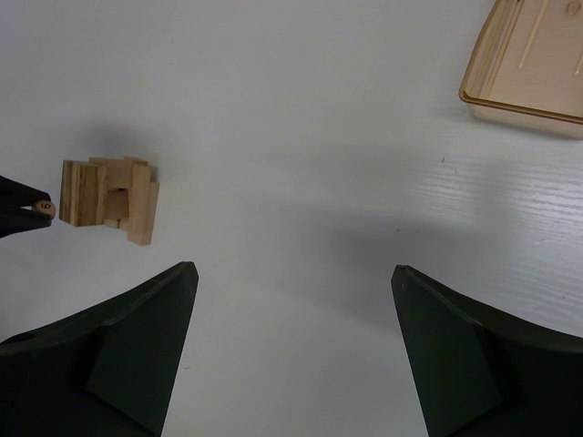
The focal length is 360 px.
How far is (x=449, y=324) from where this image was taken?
0.09 metres

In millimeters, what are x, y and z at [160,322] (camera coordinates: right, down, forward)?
(-43, 31, 111)

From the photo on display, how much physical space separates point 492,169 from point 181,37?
33.0 centimetres

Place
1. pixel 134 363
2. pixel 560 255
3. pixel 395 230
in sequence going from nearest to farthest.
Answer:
pixel 134 363
pixel 560 255
pixel 395 230

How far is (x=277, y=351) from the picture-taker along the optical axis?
1.131 feet

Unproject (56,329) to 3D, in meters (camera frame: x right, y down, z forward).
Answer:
(-0.055, 0.024, 0.081)

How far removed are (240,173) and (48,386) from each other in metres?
0.30

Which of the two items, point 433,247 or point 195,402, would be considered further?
point 195,402

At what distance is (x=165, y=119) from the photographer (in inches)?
15.50

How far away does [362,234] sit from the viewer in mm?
299

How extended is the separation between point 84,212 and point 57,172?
0.681ft

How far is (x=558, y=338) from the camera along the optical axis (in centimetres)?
7.6

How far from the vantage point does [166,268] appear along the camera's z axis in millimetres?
407

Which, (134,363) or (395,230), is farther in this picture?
(395,230)

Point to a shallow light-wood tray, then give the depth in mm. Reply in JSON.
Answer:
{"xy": [528, 65], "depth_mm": 238}

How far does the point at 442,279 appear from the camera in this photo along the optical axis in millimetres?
272

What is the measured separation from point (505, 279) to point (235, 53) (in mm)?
306

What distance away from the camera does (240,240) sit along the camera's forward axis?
357 mm
